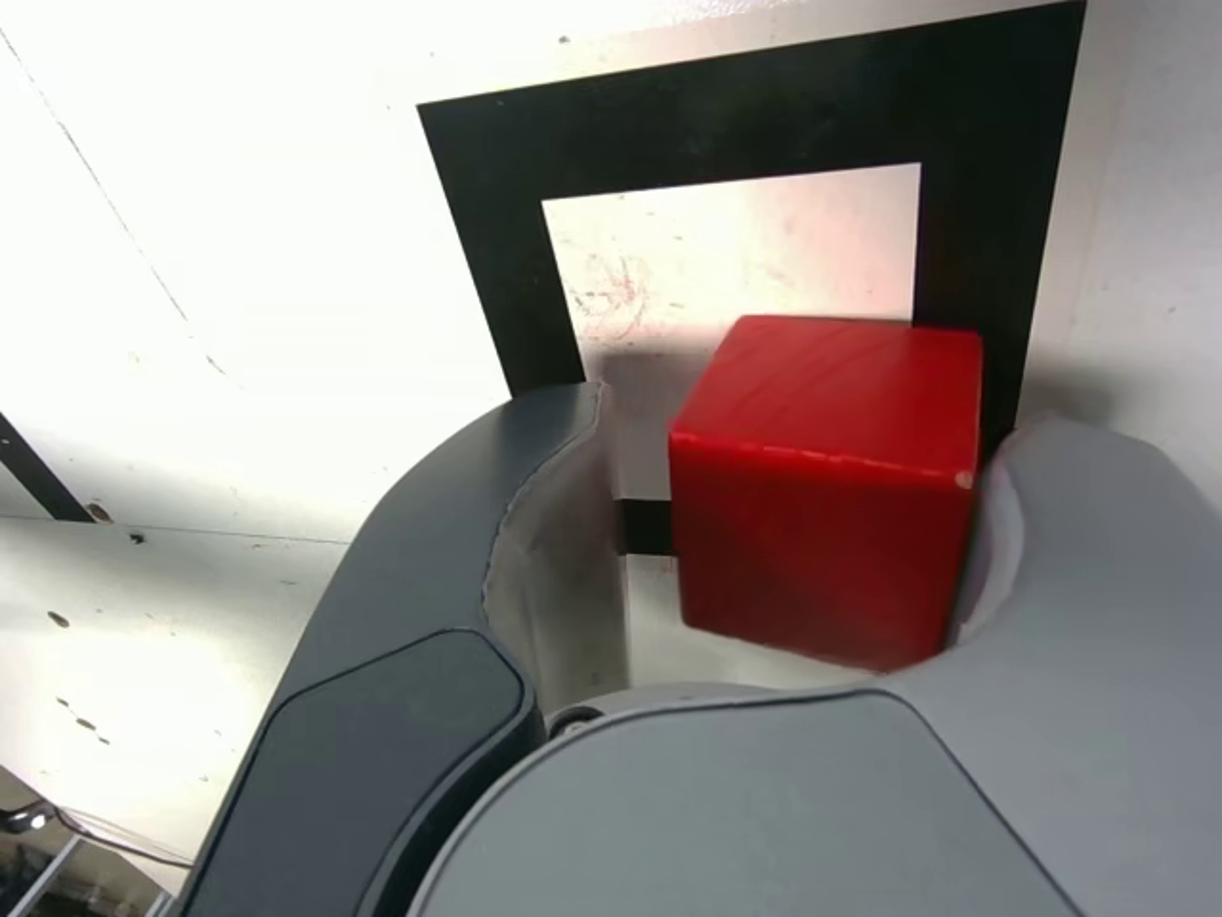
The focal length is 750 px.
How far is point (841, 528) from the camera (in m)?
0.104
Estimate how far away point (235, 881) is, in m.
0.059
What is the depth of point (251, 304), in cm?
16.5
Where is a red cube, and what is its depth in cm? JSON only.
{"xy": [825, 438], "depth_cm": 10.3}
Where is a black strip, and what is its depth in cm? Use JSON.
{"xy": [31, 472], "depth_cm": 23.7}
